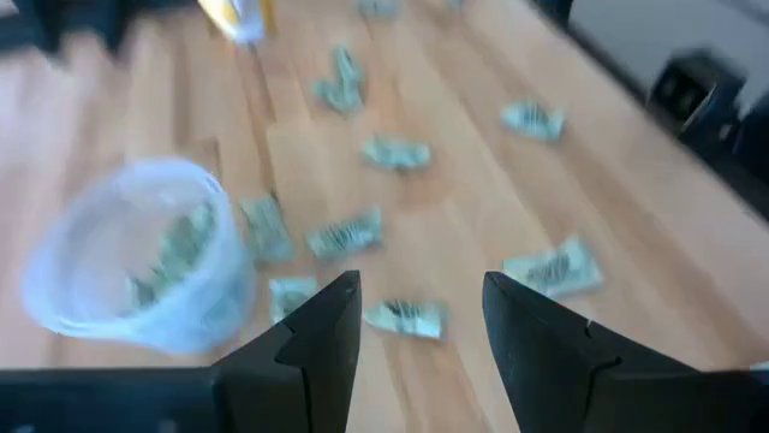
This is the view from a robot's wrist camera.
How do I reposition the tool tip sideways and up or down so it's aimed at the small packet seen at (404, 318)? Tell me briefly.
0.0 cm to the left and 8.6 cm down.
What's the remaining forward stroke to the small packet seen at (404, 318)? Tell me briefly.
11.2 cm more.
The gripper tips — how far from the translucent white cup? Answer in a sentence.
The translucent white cup is 22.1 cm away.
